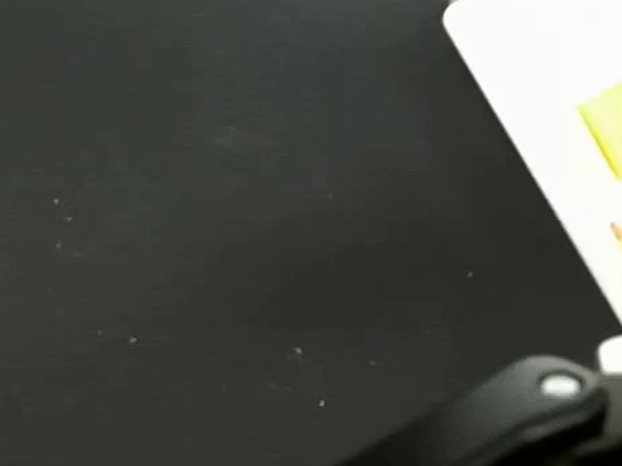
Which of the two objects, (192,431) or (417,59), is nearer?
(417,59)

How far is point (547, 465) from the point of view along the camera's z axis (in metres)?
0.112

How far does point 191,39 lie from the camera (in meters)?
0.244

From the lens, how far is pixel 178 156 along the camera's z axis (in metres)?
0.256

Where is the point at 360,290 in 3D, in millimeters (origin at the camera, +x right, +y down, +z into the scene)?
(13, 15, 257)

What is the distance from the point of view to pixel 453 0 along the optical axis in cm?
22.2

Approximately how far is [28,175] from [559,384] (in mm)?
183

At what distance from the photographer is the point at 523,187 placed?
236 mm

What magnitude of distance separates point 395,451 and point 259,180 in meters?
0.151

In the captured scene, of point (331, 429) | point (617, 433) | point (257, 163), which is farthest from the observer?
point (331, 429)

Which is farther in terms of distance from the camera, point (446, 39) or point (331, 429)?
point (331, 429)

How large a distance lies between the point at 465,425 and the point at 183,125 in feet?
0.513

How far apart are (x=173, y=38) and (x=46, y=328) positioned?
0.291 feet

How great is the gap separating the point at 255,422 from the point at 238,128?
0.271 feet

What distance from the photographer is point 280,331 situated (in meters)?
0.266

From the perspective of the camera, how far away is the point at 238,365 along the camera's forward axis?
0.273 m

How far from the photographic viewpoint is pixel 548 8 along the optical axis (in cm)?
19.5

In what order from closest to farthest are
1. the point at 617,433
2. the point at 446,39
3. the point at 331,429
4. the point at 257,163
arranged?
the point at 617,433 < the point at 446,39 < the point at 257,163 < the point at 331,429

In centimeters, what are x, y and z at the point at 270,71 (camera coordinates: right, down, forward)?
(-0.9, -3.9, 24.2)

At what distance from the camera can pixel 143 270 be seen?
0.270m

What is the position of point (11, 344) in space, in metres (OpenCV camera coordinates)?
(-0.078, 0.030, 0.287)

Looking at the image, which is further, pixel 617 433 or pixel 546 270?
pixel 546 270

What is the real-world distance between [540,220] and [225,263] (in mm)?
82
